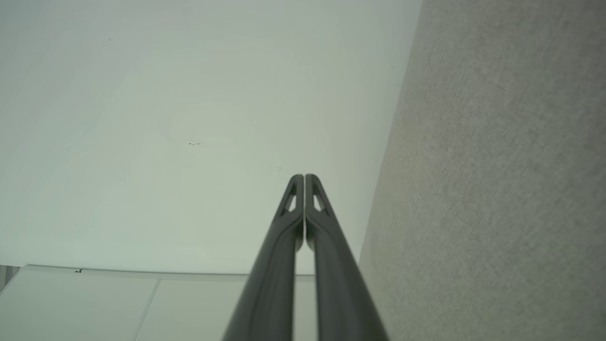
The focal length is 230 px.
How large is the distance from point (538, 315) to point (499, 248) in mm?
44

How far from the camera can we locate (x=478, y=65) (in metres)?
0.180

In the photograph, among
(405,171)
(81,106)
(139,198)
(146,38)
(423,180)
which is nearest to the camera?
(423,180)

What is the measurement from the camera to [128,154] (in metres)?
0.636

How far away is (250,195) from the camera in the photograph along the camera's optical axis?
2.319ft

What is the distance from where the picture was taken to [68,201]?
2.395ft

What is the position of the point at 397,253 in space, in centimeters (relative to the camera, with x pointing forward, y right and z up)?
(34.4, 14.3, -12.9)

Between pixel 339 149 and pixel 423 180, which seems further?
pixel 339 149

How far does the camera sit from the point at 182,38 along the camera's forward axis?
51.9 cm

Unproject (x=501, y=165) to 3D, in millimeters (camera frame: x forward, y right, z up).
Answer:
(160, 141, 1)

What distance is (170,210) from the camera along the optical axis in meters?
0.739

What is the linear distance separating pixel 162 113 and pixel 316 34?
1.402 ft

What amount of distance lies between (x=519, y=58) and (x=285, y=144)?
21.09 inches

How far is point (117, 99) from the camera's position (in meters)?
0.566

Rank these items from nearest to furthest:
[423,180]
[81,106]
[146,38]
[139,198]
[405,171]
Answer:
[423,180]
[405,171]
[146,38]
[81,106]
[139,198]

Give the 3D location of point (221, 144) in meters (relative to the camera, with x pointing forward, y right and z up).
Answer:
(0.626, -0.219, 0.063)

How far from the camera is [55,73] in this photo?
526mm

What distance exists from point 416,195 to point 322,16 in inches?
16.60

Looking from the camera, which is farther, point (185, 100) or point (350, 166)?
point (350, 166)

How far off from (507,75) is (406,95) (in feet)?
0.562

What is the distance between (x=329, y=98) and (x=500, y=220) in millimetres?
482

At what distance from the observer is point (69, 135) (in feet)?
1.996
